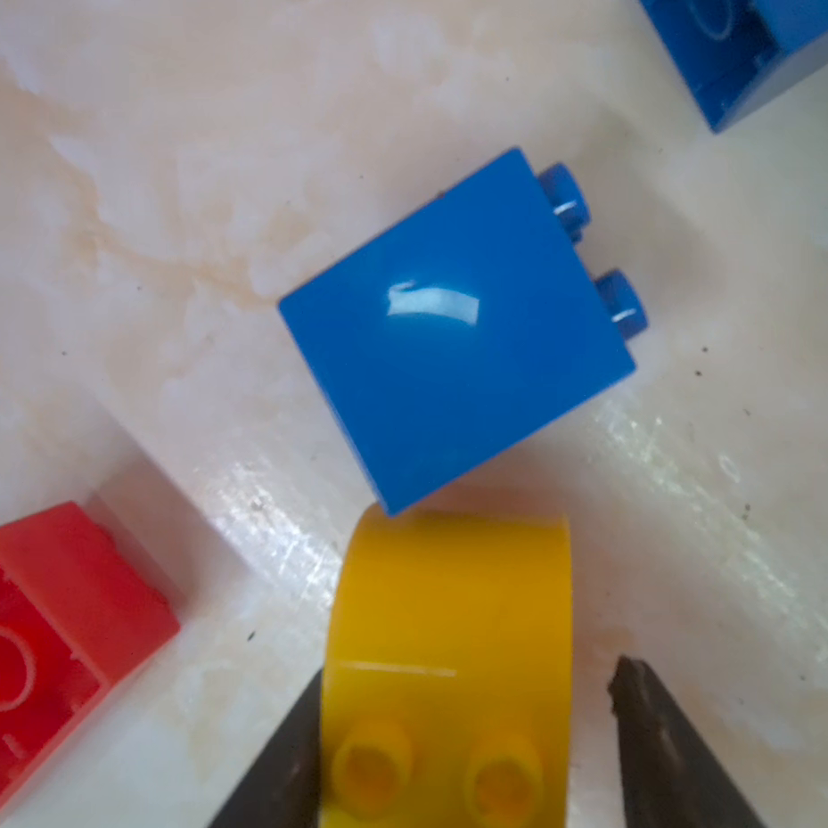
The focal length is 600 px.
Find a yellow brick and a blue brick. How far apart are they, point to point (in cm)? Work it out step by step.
Yellow brick: pixel (449, 586), depth ≈ 7.9 cm
Blue brick: pixel (454, 327), depth ≈ 8.1 cm
Difference in the image plane ≈ 3.2 cm
Depth difference = 8.1 - 7.9 = 0.2 cm
Total distance = √(difference in the image plane² + depth difference²) = √(3.2² + 0.2²) = 3.2 cm
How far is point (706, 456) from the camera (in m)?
0.11
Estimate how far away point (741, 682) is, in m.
0.11
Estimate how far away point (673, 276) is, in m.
0.11
